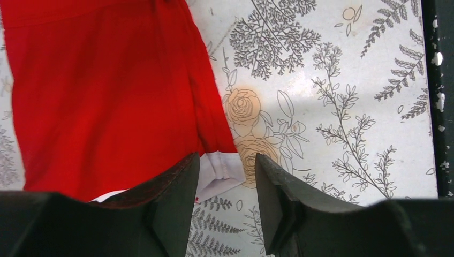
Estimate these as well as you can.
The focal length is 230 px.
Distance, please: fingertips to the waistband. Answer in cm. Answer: 21.2 cm
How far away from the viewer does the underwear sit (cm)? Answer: 18.5 cm
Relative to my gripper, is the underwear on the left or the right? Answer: left
